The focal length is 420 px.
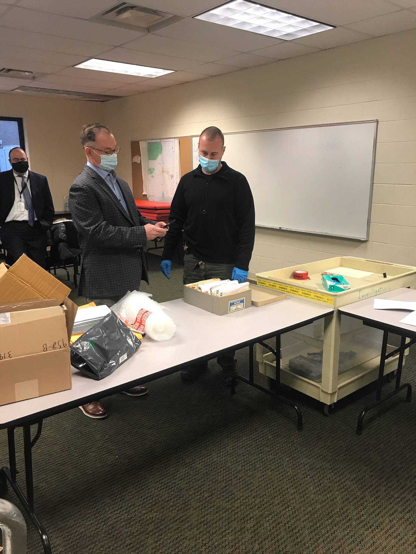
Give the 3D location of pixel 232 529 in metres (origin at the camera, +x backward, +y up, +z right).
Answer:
(-1.66, -1.00, 0.10)

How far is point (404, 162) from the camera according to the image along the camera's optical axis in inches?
140

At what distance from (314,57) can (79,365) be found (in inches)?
151

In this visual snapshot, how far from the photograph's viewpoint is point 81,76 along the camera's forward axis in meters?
5.14

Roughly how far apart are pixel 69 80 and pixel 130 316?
465cm

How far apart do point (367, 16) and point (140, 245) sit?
243 centimetres

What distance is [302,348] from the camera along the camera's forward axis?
2752 millimetres

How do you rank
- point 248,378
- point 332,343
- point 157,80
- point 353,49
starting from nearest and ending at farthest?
point 332,343
point 248,378
point 353,49
point 157,80

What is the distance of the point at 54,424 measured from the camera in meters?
2.40

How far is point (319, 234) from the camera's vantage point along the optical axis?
4.36m

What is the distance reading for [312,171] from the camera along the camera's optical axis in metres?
4.30

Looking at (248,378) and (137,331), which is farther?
(248,378)

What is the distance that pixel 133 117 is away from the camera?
674cm

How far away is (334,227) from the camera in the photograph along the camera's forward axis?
420cm

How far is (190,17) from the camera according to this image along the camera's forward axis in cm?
310

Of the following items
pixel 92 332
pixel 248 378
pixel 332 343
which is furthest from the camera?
pixel 248 378

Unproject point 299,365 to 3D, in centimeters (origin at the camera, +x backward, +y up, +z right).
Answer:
(-253, -53, 55)

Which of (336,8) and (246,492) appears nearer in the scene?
(246,492)

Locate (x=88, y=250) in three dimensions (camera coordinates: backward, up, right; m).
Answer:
(-2.21, 0.14, -0.63)

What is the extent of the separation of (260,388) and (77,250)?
10.5 ft

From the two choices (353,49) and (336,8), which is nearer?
(336,8)

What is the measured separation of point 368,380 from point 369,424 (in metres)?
0.32

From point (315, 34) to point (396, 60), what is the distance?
701mm
